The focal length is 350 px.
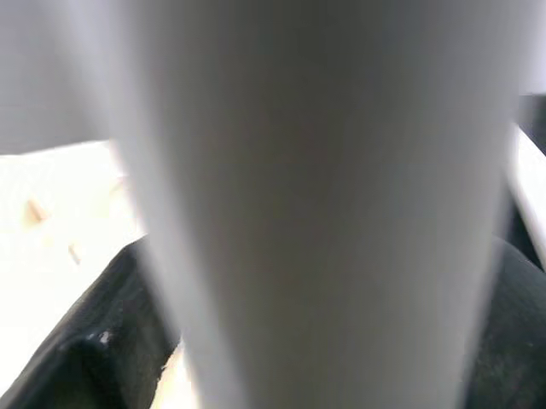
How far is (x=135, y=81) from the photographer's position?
56mm

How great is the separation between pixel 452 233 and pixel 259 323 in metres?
0.04

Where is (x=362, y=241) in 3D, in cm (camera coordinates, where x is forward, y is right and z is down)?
(5.5, 1.4, 0.7)

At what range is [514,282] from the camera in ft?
0.21

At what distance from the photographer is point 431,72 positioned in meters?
0.05

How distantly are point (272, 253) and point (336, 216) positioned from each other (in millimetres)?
12

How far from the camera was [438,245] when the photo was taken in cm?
6.1

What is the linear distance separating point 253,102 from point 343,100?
0.01 meters

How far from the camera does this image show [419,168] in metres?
0.05

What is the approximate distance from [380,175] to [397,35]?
0.02m

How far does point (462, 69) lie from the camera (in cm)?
4.6

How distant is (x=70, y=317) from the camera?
6.3cm

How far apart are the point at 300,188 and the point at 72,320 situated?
0.04 meters

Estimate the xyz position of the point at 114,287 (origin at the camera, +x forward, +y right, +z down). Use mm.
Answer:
(64, -29, 16)

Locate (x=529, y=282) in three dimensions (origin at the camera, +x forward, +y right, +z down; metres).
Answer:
(0.063, 0.047, 0.015)

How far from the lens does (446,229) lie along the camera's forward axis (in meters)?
0.06

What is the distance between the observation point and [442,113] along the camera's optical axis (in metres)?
0.05

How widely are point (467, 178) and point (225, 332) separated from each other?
0.171 ft

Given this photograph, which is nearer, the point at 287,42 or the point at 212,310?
the point at 287,42
